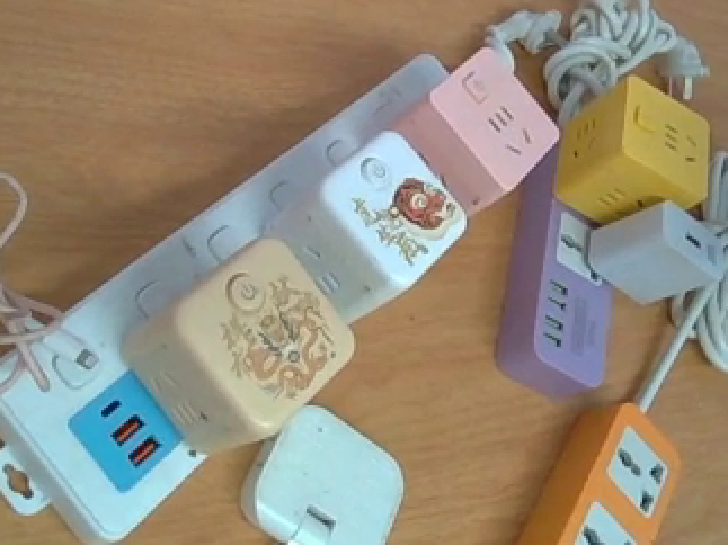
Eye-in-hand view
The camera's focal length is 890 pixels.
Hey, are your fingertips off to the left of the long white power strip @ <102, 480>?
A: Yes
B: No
B
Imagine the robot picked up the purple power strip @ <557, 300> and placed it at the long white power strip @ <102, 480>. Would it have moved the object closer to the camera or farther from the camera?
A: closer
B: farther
A
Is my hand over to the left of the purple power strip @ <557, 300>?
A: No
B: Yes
B
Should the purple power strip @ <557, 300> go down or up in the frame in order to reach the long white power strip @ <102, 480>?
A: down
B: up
A
